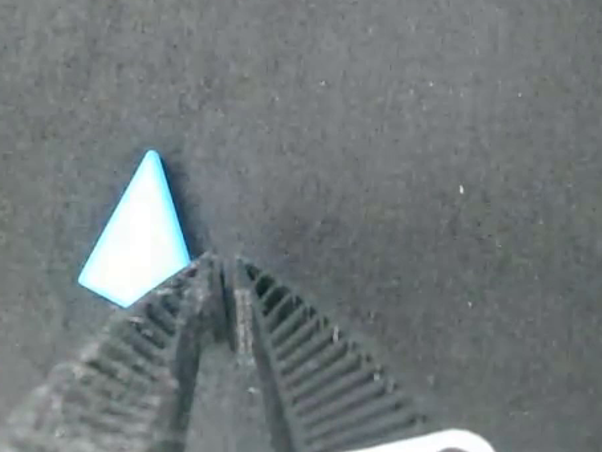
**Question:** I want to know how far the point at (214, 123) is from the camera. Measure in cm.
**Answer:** approx. 14.7 cm

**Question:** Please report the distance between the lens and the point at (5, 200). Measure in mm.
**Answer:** approx. 142 mm

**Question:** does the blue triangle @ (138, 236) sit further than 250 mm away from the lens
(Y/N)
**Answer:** N

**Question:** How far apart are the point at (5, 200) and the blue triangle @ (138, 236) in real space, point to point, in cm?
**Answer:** approx. 3.4 cm

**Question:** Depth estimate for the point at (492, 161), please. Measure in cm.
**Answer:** approx. 15.7 cm

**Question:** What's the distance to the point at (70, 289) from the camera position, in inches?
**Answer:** approx. 5.7 in

